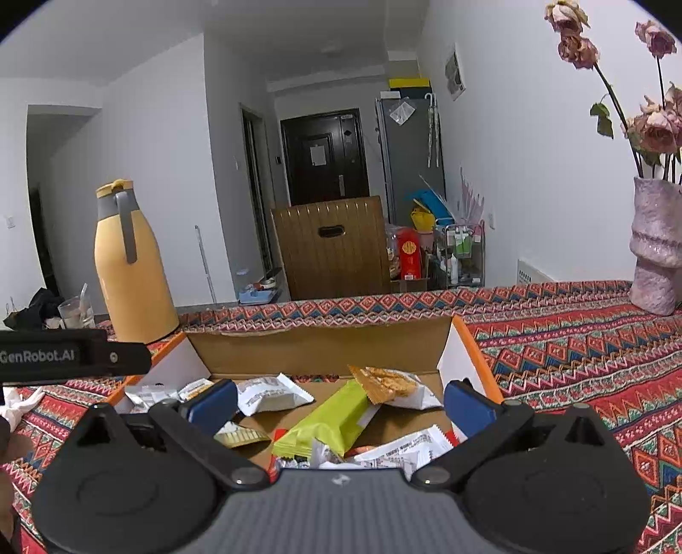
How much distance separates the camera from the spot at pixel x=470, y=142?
About 175.2 centimetres
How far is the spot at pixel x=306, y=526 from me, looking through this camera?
About 4.3 centimetres
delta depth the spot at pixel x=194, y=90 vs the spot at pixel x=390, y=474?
About 201.8 centimetres
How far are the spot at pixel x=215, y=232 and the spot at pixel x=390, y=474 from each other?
About 284.6 centimetres
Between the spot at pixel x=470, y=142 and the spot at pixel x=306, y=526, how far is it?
About 220.5 centimetres
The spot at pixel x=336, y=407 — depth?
About 24.2 centimetres
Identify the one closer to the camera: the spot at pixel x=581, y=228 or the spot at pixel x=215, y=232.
The spot at pixel x=581, y=228
